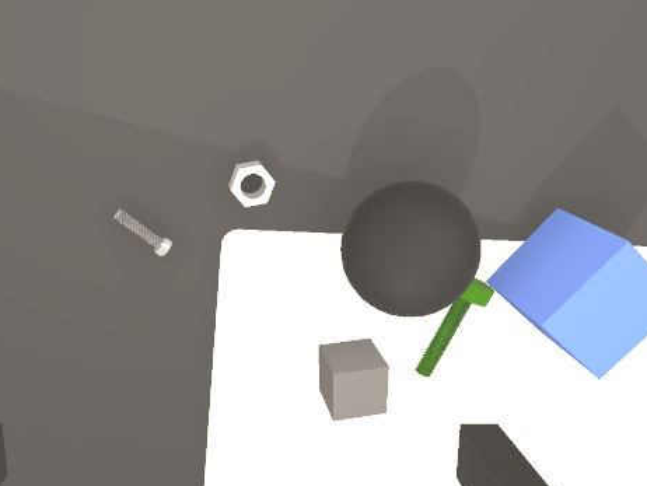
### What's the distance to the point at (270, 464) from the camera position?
Somewhere near 35.5 cm.

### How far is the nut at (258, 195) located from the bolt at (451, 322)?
The distance is about 13.4 cm.

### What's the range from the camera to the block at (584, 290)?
The depth is 29.4 cm.

